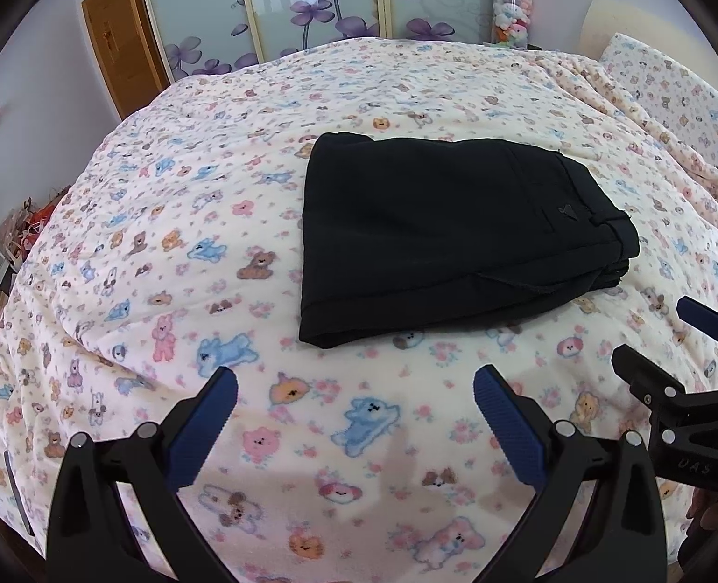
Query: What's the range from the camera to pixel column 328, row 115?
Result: 17 inches
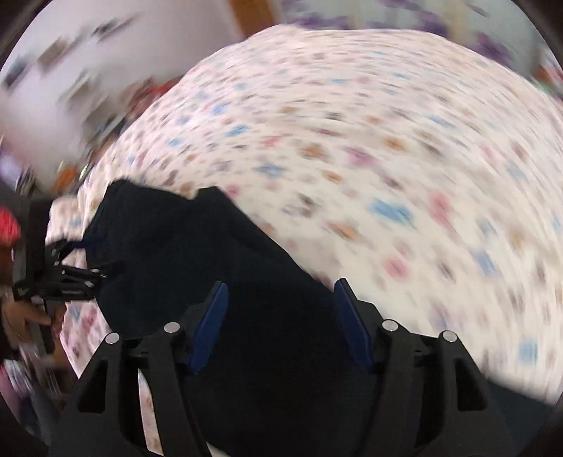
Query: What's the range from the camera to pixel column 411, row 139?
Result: 10 inches
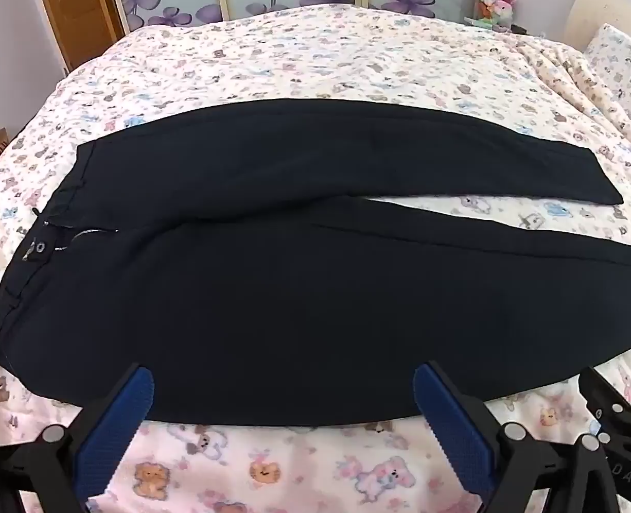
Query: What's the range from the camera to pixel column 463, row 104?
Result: 19 inches
